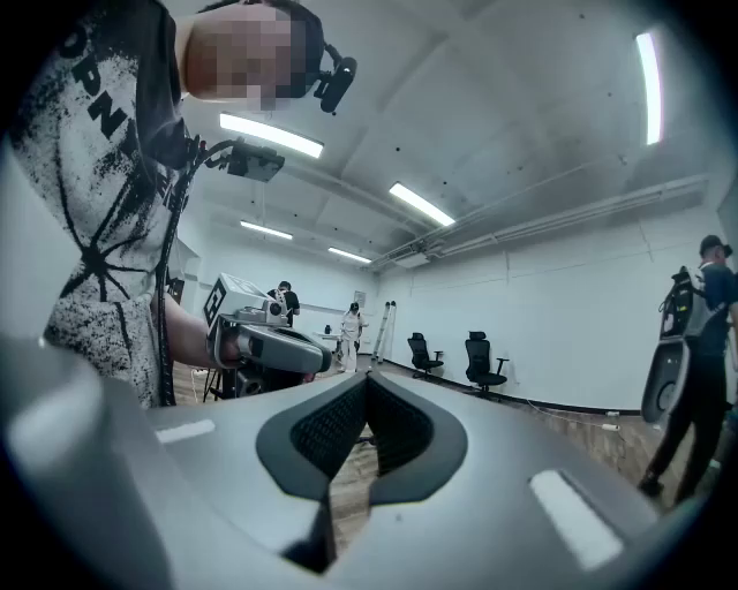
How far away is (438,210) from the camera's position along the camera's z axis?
241.9 cm

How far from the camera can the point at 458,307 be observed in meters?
3.696

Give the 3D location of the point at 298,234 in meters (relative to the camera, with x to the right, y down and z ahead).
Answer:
(-2.109, -1.637, 4.821)

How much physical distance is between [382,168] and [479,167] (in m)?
1.719

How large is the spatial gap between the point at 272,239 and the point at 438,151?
4.907 meters

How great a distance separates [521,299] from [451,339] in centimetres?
172.3

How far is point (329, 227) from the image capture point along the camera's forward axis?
455.2 centimetres

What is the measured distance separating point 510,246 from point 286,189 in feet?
15.688

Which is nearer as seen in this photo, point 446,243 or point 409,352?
point 446,243

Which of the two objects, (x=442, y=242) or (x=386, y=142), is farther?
(x=442, y=242)

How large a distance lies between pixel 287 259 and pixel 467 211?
5.230m

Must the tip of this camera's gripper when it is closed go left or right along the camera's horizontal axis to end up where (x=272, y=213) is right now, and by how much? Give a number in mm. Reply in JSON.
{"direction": "left", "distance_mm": 2501}

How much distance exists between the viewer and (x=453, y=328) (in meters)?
3.670

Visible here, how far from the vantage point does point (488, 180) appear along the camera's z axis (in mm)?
2528

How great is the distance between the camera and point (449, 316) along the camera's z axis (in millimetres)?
3867

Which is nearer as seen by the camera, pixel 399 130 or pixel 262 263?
pixel 399 130

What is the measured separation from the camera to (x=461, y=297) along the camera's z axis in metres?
3.671

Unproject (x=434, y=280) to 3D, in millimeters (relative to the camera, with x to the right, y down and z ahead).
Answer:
(1745, -240, 4489)

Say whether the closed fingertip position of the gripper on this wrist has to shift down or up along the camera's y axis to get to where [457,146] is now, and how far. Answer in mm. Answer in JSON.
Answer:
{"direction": "up", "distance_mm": 2311}

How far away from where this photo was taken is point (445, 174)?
264.4 centimetres

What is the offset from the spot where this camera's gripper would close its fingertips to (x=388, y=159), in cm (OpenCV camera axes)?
(32.8, -226.0, 242.8)

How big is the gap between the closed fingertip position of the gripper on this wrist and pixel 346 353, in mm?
3914

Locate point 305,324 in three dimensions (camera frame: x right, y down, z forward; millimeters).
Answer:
(-2120, 1155, 5486)

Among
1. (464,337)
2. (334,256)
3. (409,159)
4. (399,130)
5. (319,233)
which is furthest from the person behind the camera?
(334,256)

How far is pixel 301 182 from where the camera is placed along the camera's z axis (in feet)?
9.516

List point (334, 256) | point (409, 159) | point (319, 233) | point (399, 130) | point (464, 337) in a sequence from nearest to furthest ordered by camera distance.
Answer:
point (399, 130) < point (409, 159) < point (464, 337) < point (319, 233) < point (334, 256)

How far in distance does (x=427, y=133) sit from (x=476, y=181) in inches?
52.87
